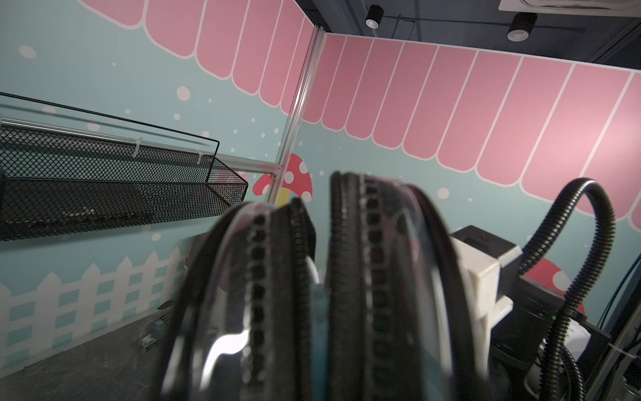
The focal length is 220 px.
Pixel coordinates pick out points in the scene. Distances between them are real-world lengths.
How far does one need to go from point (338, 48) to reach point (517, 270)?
2.878 ft

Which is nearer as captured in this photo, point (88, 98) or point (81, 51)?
point (81, 51)

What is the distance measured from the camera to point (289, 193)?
2.987 ft

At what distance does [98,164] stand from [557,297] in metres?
0.67

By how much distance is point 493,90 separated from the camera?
1.996 feet

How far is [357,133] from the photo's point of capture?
780 millimetres

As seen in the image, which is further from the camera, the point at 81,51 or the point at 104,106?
the point at 104,106

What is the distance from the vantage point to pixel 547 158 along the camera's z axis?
0.56 metres

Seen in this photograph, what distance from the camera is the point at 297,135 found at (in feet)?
2.93

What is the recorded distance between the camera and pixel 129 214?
36.7 centimetres

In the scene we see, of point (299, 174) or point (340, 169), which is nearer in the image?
point (340, 169)

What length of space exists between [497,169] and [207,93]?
797mm

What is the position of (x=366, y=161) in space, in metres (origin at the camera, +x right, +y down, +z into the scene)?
(0.149, -0.105, 0.766)

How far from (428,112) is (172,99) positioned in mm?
691

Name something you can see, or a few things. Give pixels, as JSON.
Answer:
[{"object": "pouch", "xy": [347, 278]}]

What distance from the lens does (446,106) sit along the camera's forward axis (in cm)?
65.8

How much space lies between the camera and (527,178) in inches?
22.78

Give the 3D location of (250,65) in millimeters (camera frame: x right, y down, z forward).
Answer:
(-216, -360, 667)
